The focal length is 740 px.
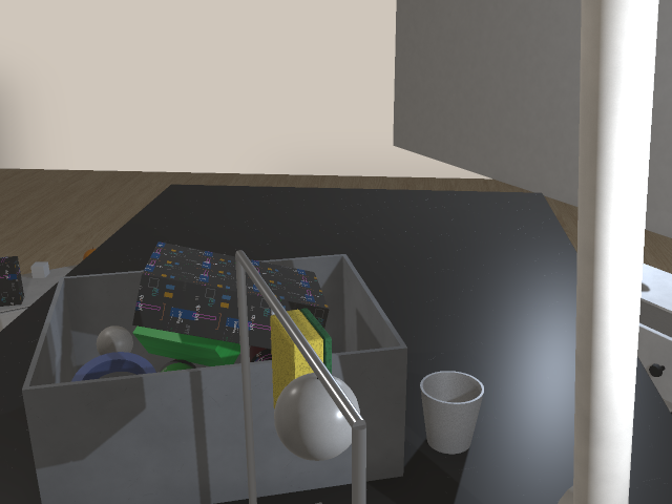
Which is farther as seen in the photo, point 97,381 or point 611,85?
point 97,381

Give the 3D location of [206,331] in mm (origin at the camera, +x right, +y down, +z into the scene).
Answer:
(-146, 89, 830)

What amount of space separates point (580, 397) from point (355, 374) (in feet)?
0.992

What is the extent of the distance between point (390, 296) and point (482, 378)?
317 mm

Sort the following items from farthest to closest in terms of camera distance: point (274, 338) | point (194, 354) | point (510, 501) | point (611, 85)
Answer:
point (194, 354), point (510, 501), point (274, 338), point (611, 85)

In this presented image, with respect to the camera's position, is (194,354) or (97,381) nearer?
(97,381)

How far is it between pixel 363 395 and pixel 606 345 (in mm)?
354

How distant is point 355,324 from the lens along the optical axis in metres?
1.035

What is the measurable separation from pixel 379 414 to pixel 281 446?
11.5 cm

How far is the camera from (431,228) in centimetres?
172.4

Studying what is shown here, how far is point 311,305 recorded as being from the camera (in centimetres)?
84.2

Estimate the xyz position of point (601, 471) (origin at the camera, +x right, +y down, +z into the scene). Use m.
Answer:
(0.205, 0.170, 0.571)

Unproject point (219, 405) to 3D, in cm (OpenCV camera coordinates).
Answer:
(-12.4, 16.4, 78.7)

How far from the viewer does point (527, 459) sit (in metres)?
0.902

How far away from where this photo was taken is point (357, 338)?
1029 millimetres

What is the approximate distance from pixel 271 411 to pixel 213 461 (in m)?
0.085

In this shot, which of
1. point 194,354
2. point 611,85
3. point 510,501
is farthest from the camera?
point 194,354

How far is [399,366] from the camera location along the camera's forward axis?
81.9cm

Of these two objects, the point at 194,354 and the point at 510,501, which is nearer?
the point at 510,501

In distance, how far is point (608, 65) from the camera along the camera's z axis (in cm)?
43.4

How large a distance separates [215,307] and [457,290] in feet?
2.187

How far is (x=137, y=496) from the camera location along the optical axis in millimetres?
803

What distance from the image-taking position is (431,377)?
93.7 centimetres
